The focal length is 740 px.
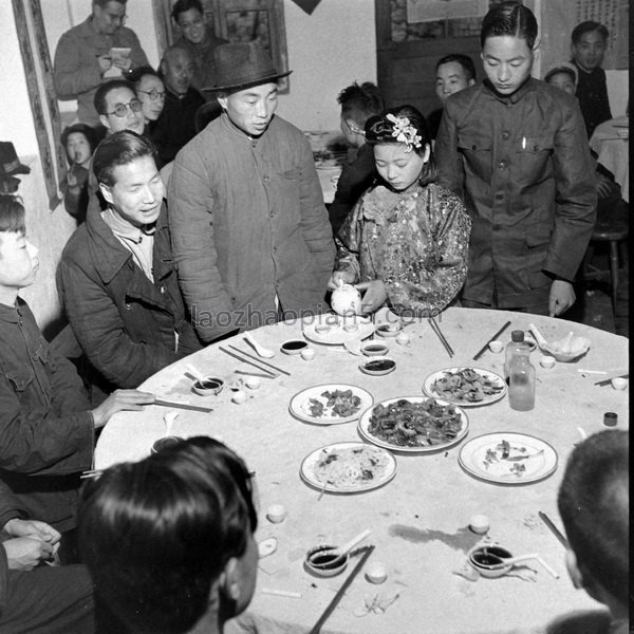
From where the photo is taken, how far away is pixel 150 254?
9.72 feet

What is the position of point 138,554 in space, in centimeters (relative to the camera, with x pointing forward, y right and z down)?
(117, -28, 38)

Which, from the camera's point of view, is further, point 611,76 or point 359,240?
point 611,76

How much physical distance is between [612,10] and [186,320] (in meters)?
5.10

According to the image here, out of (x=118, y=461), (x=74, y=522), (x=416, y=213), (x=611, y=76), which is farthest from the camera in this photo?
(x=611, y=76)

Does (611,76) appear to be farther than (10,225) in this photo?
Yes

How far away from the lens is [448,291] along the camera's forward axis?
2830 mm

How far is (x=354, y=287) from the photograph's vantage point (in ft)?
9.11

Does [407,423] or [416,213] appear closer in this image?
[407,423]

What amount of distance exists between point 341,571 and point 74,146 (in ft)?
13.9

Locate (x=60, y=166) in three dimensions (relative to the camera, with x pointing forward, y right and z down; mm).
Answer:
(4711, -1638, -962)

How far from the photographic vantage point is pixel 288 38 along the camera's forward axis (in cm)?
689

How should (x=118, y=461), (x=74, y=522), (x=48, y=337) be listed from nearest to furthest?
(x=118, y=461) → (x=74, y=522) → (x=48, y=337)

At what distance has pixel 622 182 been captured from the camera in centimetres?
508

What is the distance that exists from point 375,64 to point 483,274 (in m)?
4.23

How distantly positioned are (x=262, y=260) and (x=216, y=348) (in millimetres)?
588

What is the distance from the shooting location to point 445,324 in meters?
2.72

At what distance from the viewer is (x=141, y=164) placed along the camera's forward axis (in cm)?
271

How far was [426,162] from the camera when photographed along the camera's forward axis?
2.83 meters

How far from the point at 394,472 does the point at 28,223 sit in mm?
2792

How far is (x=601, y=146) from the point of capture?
532cm

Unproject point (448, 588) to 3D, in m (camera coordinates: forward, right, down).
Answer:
(1.45, 0.26, 0.53)

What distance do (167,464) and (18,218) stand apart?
60.5 inches
